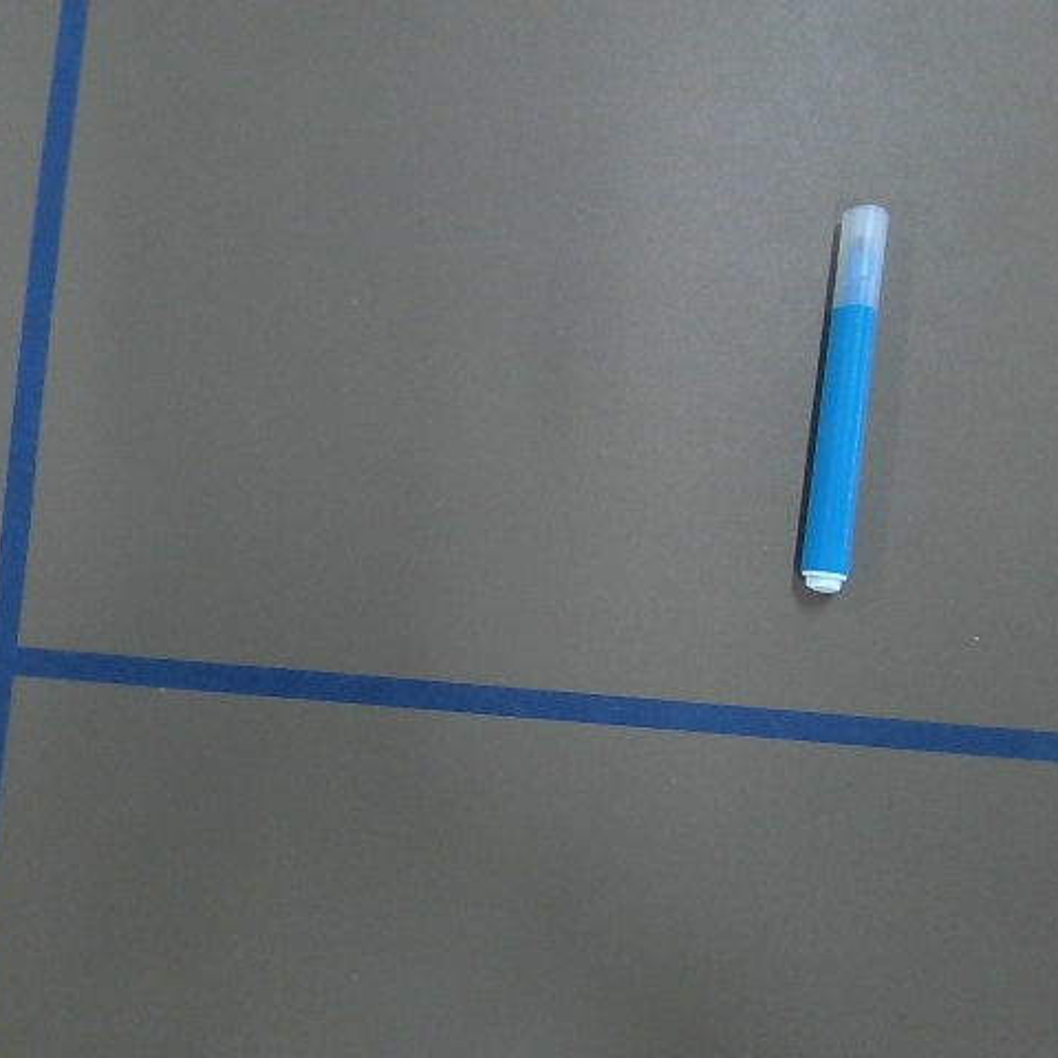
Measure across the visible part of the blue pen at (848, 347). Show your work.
Physical size: about 13.4 cm
Edges: (823, 591), (864, 205)
Size in the image = sqrt((864 - 823)^2 + (591 - 205)^2) = 388 px
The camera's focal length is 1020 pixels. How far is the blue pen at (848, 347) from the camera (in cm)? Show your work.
Distance from the camera = focal length * physical size / size in the image = 1020 * 13.4 / 388 = 35.2 cm
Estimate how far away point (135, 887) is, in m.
0.346
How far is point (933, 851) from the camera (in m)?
0.344
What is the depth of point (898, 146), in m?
0.364
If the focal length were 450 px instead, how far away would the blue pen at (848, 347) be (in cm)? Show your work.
Distance from the camera = focal length * physical size / size in the image = 450 * 13.4 / 388 = 15.5 cm
